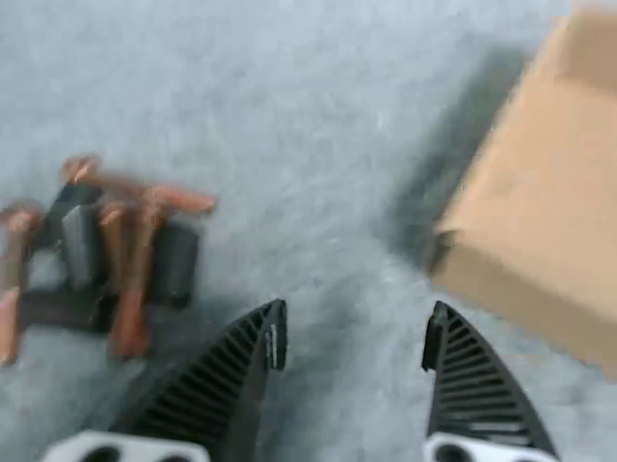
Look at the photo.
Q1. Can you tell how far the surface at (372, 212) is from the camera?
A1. Approximately 19.6 cm.

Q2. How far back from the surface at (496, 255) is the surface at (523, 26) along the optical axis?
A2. 12.7 cm behind.

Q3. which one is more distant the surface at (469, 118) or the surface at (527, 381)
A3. The surface at (469, 118) is deeper.

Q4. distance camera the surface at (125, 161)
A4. The surface at (125, 161) sits about 22.1 cm away.

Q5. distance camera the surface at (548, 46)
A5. The surface at (548, 46) sits about 19.7 cm away.

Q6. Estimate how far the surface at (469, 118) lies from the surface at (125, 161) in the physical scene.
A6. It's about 17.8 cm.

